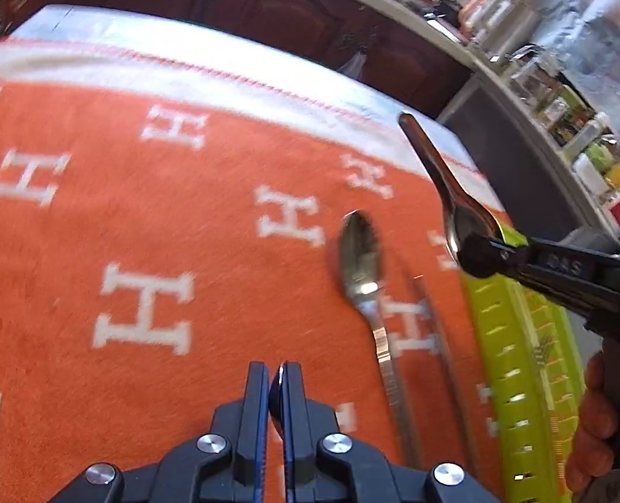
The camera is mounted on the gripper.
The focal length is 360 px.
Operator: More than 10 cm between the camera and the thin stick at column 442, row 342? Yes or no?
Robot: yes
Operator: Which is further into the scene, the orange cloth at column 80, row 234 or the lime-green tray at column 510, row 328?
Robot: lime-green tray
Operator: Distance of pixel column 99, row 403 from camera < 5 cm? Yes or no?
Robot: no
